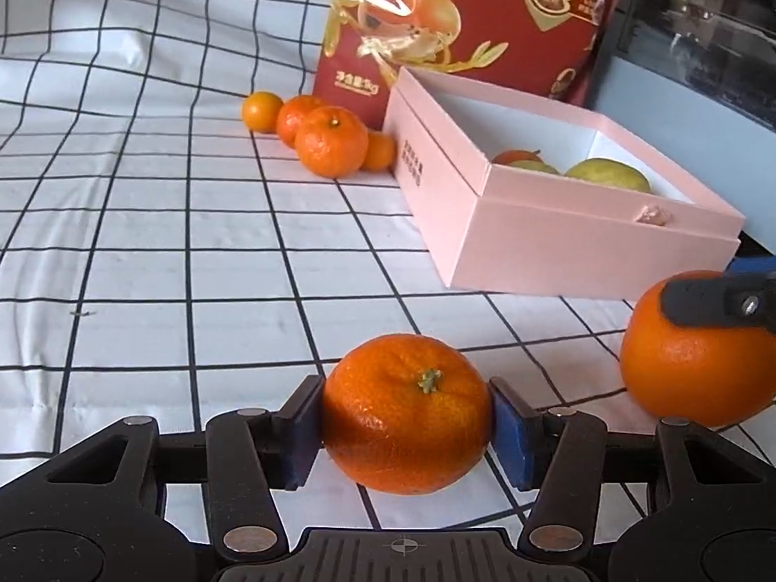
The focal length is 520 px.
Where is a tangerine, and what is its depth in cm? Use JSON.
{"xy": [406, 417], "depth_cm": 12.0}
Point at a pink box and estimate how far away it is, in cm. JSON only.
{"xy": [503, 229], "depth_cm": 24.6}
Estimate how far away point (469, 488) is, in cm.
15.9
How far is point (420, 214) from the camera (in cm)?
30.5
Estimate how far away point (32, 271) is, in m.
0.189
